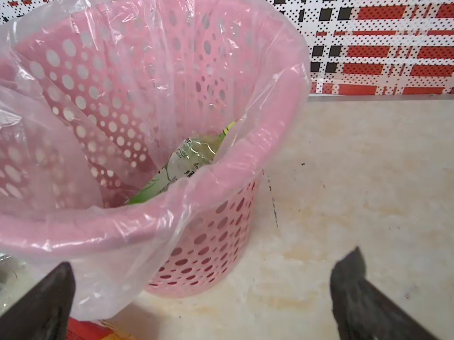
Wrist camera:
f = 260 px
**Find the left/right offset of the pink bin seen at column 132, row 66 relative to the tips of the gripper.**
For the pink bin seen at column 132, row 66: 8 cm left.

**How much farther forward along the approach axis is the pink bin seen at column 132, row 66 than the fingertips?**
26 cm forward.

